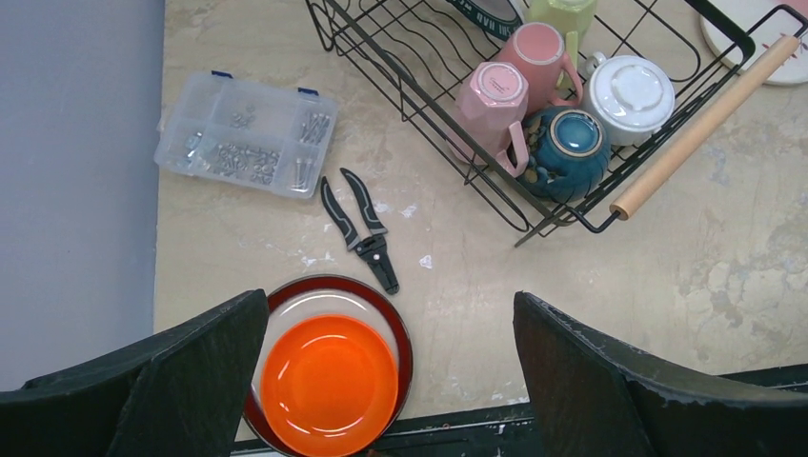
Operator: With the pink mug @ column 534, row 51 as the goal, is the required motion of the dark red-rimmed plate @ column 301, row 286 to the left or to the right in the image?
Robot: right
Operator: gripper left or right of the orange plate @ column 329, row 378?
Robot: right
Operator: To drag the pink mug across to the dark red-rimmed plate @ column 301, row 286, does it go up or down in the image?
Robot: down
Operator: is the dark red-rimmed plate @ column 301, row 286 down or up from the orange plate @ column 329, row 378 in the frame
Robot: up
